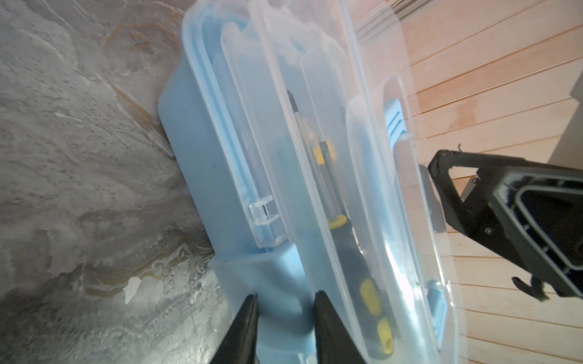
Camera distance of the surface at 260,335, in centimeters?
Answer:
9.4 cm.
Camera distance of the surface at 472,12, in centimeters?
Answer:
48.8 cm.
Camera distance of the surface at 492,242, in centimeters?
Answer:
15.1 cm.
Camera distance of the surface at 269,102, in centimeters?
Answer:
8.8 cm.
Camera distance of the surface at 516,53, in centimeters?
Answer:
45.8 cm.
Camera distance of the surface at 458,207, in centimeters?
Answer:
15.6 cm.
